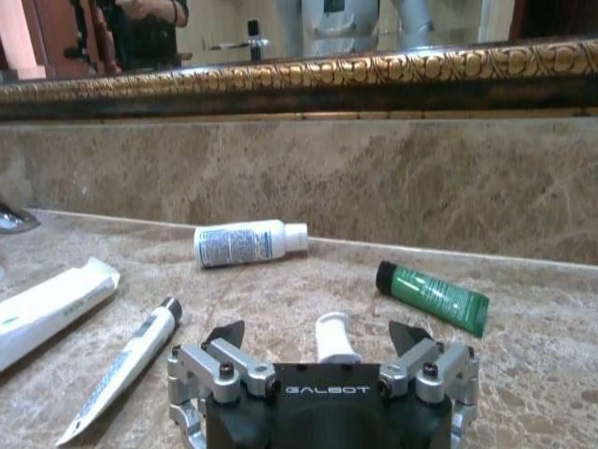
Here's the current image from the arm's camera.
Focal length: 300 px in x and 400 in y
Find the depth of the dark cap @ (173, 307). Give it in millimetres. Somewhere near 286 millimetres.
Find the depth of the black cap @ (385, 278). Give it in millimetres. Somewhere near 309 millimetres.
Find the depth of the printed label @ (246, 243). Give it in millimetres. Somewhere near 368 millimetres.
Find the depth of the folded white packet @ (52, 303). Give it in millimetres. Somewhere near 285 millimetres.
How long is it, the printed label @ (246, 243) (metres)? 0.085 metres end to end.
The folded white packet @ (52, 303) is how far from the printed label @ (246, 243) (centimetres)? About 19.2 centimetres, straight-line.
